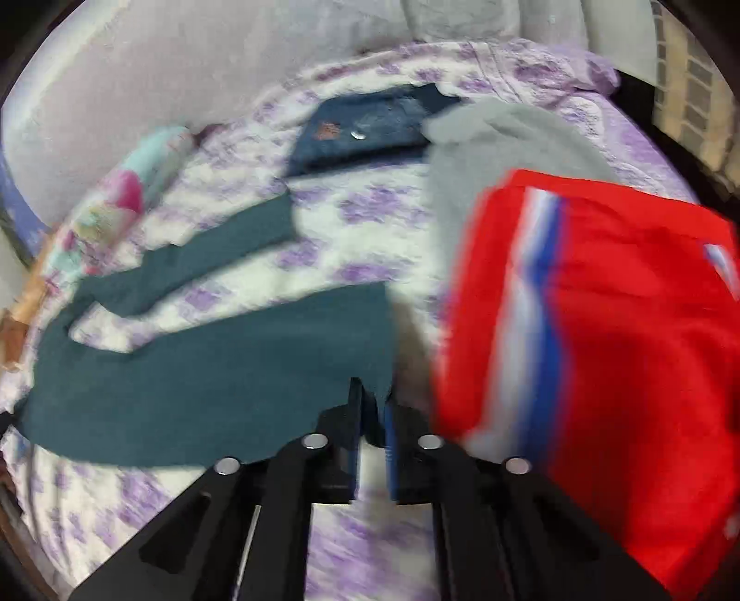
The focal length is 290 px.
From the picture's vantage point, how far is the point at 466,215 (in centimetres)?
20.8

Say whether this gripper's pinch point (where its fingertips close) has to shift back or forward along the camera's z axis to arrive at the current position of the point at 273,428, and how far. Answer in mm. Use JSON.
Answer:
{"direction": "forward", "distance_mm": 24}

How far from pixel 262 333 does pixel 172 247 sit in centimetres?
25.1

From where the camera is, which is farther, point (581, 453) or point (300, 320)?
point (300, 320)

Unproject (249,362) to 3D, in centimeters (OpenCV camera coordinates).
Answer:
(-8.3, 3.2, 18.0)

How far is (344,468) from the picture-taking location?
0.07 meters

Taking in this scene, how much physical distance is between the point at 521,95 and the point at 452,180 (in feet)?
1.17

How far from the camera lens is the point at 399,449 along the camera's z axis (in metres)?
0.08

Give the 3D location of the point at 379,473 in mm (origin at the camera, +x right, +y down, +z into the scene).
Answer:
(4, 84, 135)

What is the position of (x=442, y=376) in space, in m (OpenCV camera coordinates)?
(0.039, 0.034, 0.152)

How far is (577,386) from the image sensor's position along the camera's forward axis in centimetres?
10.2

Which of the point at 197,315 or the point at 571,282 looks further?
the point at 197,315

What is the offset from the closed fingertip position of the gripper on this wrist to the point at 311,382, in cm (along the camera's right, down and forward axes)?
(-3.7, 0.4, 3.5)

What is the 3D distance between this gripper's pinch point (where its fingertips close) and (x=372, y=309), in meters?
0.07

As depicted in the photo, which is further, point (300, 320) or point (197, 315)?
point (197, 315)

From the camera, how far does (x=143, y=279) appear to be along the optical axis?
0.27 m

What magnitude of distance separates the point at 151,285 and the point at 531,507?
38.6 centimetres

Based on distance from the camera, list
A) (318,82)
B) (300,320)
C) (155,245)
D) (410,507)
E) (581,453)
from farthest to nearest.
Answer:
(318,82)
(155,245)
(300,320)
(410,507)
(581,453)

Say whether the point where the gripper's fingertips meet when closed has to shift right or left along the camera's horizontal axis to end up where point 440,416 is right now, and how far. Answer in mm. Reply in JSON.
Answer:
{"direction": "right", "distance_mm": 35}

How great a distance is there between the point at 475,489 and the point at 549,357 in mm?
88

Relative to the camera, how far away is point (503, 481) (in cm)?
6.1

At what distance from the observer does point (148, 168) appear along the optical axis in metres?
0.42

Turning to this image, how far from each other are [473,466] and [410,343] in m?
0.11

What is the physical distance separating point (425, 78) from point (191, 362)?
560 millimetres

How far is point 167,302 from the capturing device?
9.91 inches

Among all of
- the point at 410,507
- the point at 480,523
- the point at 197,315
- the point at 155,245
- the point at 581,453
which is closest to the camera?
the point at 480,523

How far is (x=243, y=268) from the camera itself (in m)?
0.25
